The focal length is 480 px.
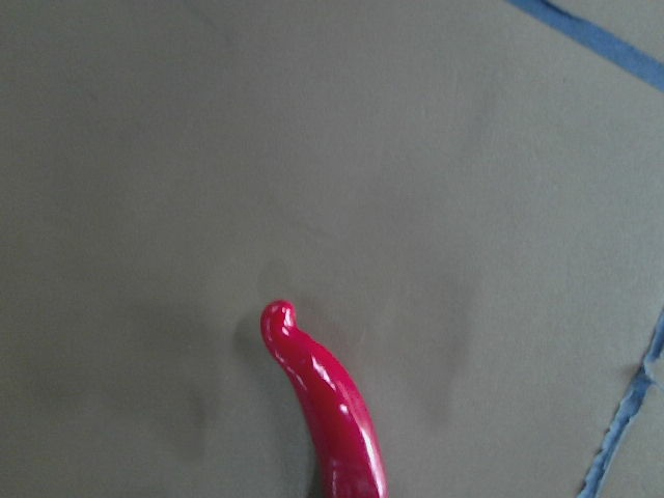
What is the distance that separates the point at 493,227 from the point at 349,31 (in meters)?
0.091

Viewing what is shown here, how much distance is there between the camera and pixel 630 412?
193 millimetres

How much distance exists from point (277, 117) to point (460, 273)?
9.0 centimetres

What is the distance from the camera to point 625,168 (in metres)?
0.190

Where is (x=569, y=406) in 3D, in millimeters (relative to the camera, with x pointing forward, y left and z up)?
(190, -93, -61)

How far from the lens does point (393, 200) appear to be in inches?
7.16

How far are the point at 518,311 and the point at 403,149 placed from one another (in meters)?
0.077

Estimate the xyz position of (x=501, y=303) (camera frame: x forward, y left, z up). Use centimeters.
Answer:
(18.6, -6.5, -2.0)

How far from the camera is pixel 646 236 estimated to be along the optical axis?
7.54 inches

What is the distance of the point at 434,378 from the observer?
185mm

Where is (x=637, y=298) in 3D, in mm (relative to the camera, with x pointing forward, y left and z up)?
(192, -122, -19)

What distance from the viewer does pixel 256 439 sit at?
0.593 ft

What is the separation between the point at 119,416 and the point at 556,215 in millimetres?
181

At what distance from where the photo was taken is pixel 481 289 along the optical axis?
0.609ft

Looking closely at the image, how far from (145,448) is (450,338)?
0.121 meters

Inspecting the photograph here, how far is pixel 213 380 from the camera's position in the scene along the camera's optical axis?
17.8cm

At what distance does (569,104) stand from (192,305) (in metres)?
0.163

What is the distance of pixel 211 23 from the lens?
174mm
